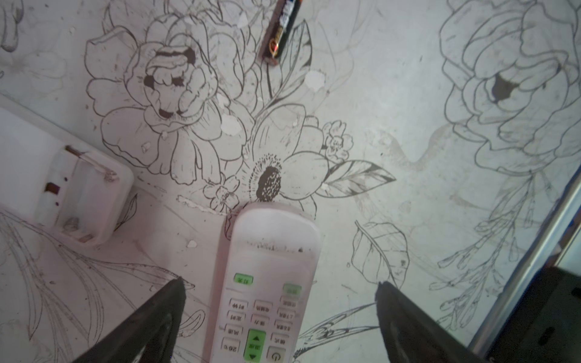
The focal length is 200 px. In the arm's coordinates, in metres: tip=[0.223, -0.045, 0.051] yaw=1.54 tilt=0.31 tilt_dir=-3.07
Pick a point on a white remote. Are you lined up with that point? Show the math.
White remote: at (275, 246)
Going straight down, the gripper lands at: (278, 258)
Gap right in the image ~ -0.002 m
Gap up in the image ~ 0.008 m
Image right, in the arm's axes = (cos(yaw), sin(yaw)) = (cos(1.54), sin(1.54)) = (0.031, 1.000)
Image up, in the arm's axes = (-sin(yaw), cos(yaw)) = (-1.000, 0.031)
Move = gap right * image right + gap up * image up = -0.002 * (0.031, 1.000) + 0.008 * (-1.000, 0.031) = (-0.008, -0.002) m
Target = tip + move = (0.223, -0.045) + (-0.008, -0.002) = (0.215, -0.047) m
Length of the move = sqrt((-0.008)**2 + (-0.002)**2) = 0.008 m
Lined up (within 0.02 m)? 0.008 < 0.02, so yes
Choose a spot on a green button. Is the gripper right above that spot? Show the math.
Green button: at (257, 335)
Going straight down, the gripper lands at: (278, 258)
Gap right in the image ~ -0.014 m
Gap up in the image ~ -0.051 m
Image right, in the arm's axes = (cos(yaw), sin(yaw)) = (cos(1.54), sin(1.54)) = (0.031, 1.000)
Image up, in the arm's axes = (-sin(yaw), cos(yaw)) = (-1.000, 0.031)
Move = gap right * image right + gap up * image up = -0.014 * (0.031, 1.000) + (-0.051) * (-1.000, 0.031) = (0.051, -0.016) m
Target = tip + move = (0.223, -0.045) + (0.051, -0.016) = (0.274, -0.061) m
Length of the move = sqrt(0.051**2 + (-0.016)**2) = 0.053 m
Lined up (within 0.02 m)? 0.053 >= 0.02, so no
